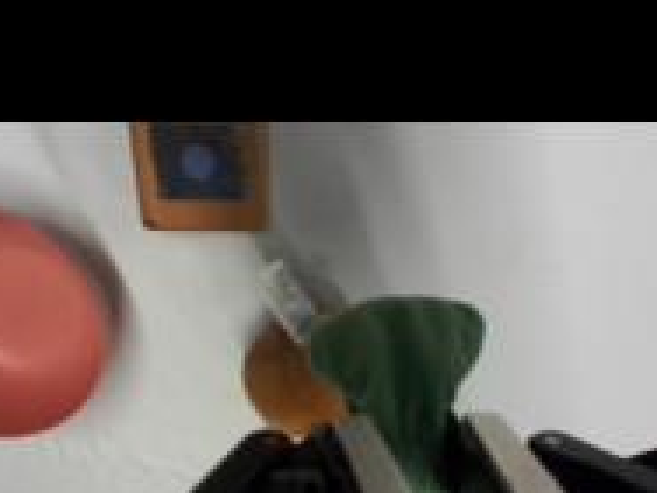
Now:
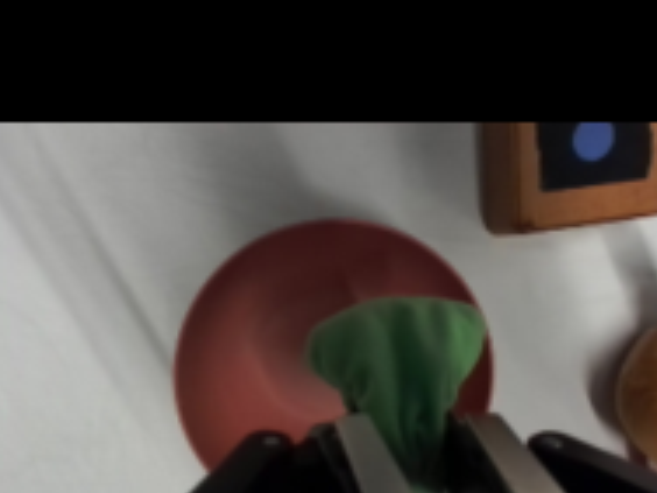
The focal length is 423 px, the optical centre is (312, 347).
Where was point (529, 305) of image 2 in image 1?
[194, 287]
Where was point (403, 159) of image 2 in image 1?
[79, 150]
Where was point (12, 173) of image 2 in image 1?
out of view
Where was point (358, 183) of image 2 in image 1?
[41, 165]
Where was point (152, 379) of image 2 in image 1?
out of view
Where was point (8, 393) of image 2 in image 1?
out of view
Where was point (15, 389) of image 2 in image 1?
out of view
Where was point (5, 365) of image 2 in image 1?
out of view
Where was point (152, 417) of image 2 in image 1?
out of view
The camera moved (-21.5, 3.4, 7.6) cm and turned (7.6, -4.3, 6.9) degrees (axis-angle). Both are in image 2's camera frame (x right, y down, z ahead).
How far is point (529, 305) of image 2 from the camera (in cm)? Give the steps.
In image 1: (194, 287)
Lens distortion: small
With the camera's turn undone = (194, 287) rotated by (-7.6, 4.3, -6.9) degrees = (225, 356)
Shift in x = 225 − 529 = -304 px
Pixels from centre = 225 − 312 = -87 px
Depth = (focal length × move right − pixels from centre × move ahead) / shift = (423 × (-21.5) − (-87) × 7.6) / (-304) = (-9094.5 − (-661.2)) / (-304) = -8433.3 / (-304) = 27.7 cm
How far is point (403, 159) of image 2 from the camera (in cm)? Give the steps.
In image 1: (79, 150)
Lens distortion: small
With the camera's turn undone = (79, 150) rotated by (-7.6, 4.3, -6.9) degrees = (111, 245)
Shift in x = 111 − 403 = -292 px
Pixels from centre = 111 − 312 = -201 px
Depth = (focal length × move right − pixels from centre × move ahead) / shift = (423 × (-21.5) − (-201) × 7.6) / (-292) = (-9094.5 − (-1527.6)) / (-292) = -7566.9 / (-292) = 25.9 cm
